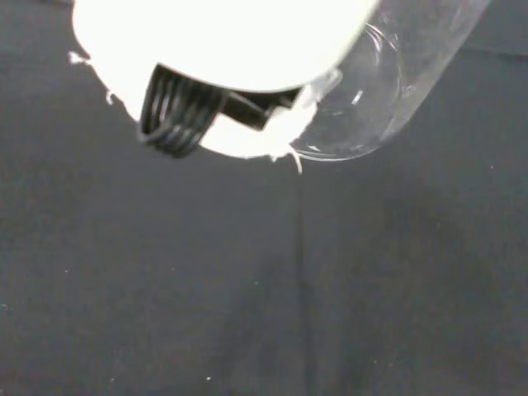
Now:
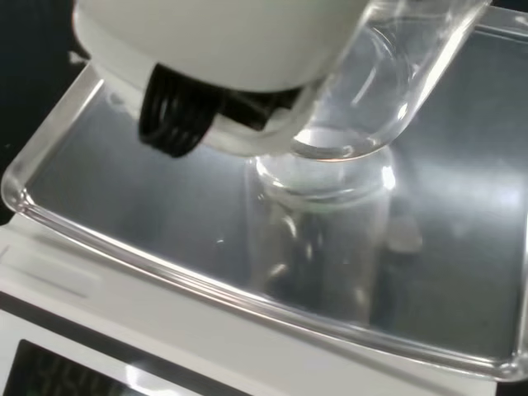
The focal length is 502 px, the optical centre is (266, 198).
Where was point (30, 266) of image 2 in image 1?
out of view
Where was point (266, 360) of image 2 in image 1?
out of view
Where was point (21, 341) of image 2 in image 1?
out of view
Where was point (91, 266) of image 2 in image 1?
out of view
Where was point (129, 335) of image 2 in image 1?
out of view
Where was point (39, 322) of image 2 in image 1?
out of view
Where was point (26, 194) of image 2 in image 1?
out of view
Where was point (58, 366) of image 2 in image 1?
out of view
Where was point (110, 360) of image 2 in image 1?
out of view
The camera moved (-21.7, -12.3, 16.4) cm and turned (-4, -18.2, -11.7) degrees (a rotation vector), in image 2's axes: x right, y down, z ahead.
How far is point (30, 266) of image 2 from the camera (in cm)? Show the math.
In image 1: out of view, so can't triangulate
Depth ≈ 18.6 cm
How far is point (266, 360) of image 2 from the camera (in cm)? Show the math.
In image 1: out of view, so can't triangulate
Depth ≈ 16.7 cm
